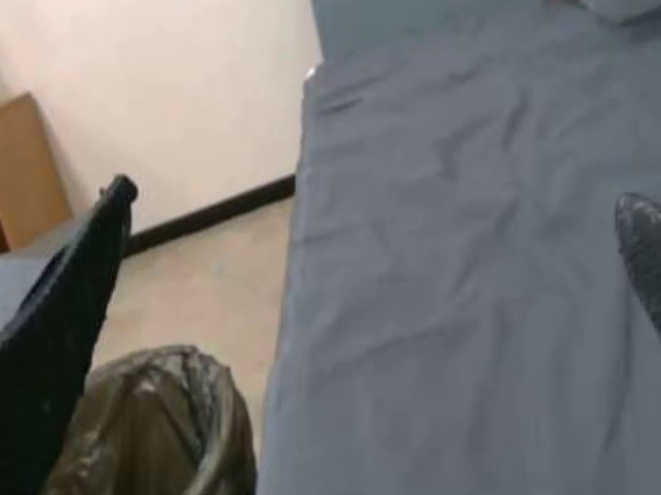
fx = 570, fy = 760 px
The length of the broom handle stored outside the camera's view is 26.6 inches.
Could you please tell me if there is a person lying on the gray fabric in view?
No, nobody is visible on the gray fabric.

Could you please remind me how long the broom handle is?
26.6 inches

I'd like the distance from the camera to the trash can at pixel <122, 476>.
21.1 in

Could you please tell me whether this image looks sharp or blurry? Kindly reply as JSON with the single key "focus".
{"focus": "blurry"}

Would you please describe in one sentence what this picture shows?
A gray fabric-covered surface resembling a bed stands beside a bin with a plastic liner, with a pale wall and beige floor behind and dark gripper tips at the left and right edges.

